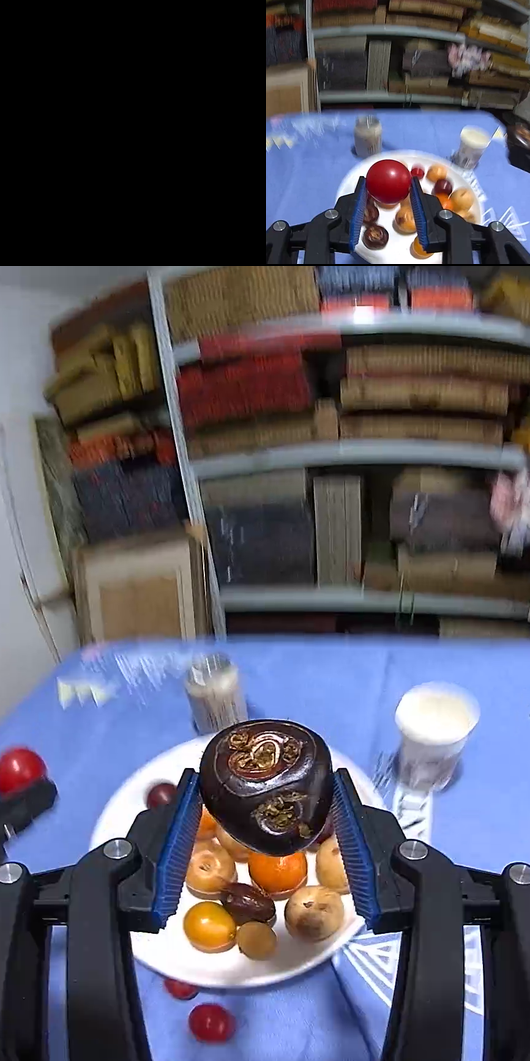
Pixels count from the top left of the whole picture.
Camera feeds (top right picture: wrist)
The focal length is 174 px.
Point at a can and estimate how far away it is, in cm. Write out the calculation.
Location: (368, 139)
Opposite edges: (354, 136), (381, 136)
Span in pixels = 381 - 354 = 27 px
Real span ≈ 6.0 cm
Distance from the camera = focal length × real span / span in pixels = 174 × 6.0 / 27 = 38.7 cm
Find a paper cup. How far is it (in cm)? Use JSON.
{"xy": [473, 145], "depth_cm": 33.7}
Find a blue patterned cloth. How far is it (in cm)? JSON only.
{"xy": [291, 179], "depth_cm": 33.7}
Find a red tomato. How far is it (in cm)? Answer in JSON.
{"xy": [389, 185], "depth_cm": 10.4}
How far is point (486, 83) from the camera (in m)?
1.15
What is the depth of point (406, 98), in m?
1.32
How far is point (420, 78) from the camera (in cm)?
124.6
